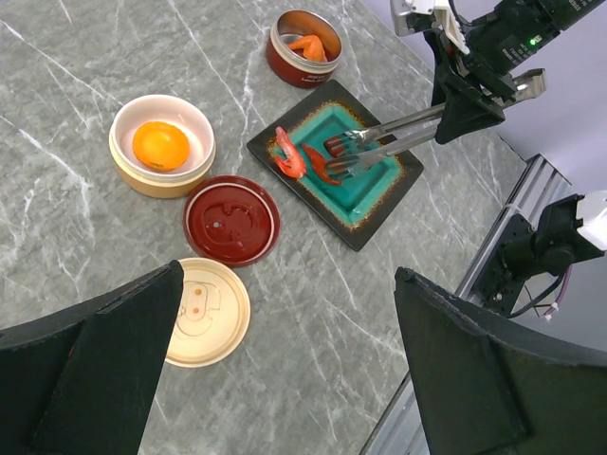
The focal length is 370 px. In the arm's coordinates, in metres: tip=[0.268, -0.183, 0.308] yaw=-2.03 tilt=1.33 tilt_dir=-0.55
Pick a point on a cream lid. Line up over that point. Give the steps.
Cream lid: pixel (207, 311)
Going straight down, the gripper lands at: (206, 352)
Error right in the picture ~ -0.004 m
Error up in the picture ~ 0.044 m
Picture right, in the arm's axes = (cos(yaw), sin(yaw)) = (cos(-2.03), sin(-2.03)) = (-0.443, -0.896)
Picture up, in the arm's axes = (-sin(yaw), cos(yaw)) = (0.896, -0.443)
Move = error right * picture right + error up * picture up = -0.004 * (-0.443, -0.896) + 0.044 * (0.896, -0.443) = (0.041, -0.016) m
Target = tip + move = (0.268, -0.183) + (0.041, -0.016) = (0.309, -0.199) m
Distance to move = sqrt(0.041**2 + (-0.016)**2) = 0.044 m
Lined up before moving (within 0.02 m)? 0.044 >= 0.02, so no
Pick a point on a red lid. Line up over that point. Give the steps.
Red lid: pixel (230, 219)
Going straight down, the gripper lands at: (206, 352)
Error right in the picture ~ 0.011 m
Error up in the picture ~ 0.161 m
Picture right, in the arm's axes = (cos(yaw), sin(yaw)) = (cos(-2.03), sin(-2.03)) = (-0.443, -0.896)
Picture up, in the arm's axes = (-sin(yaw), cos(yaw)) = (0.896, -0.443)
Move = error right * picture right + error up * picture up = 0.011 * (-0.443, -0.896) + 0.161 * (0.896, -0.443) = (0.139, -0.081) m
Target = tip + move = (0.268, -0.183) + (0.139, -0.081) = (0.407, -0.264) m
Distance to move = sqrt(0.139**2 + (-0.081)**2) = 0.161 m
Lined up before moving (within 0.02 m)? 0.161 >= 0.02, so no
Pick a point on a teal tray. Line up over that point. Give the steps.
Teal tray: pixel (379, 190)
Going straight down, the gripper lands at: (206, 352)
Error right in the picture ~ 0.224 m
Error up in the picture ~ 0.244 m
Picture right, in the arm's axes = (cos(yaw), sin(yaw)) = (cos(-2.03), sin(-2.03)) = (-0.443, -0.896)
Picture up, in the arm's axes = (-sin(yaw), cos(yaw)) = (0.896, -0.443)
Move = error right * picture right + error up * picture up = 0.224 * (-0.443, -0.896) + 0.244 * (0.896, -0.443) = (0.119, -0.309) m
Target = tip + move = (0.268, -0.183) + (0.119, -0.309) = (0.387, -0.492) m
Distance to move = sqrt(0.119**2 + (-0.309)**2) = 0.331 m
Lined up before moving (within 0.02 m)? 0.331 >= 0.02, so no
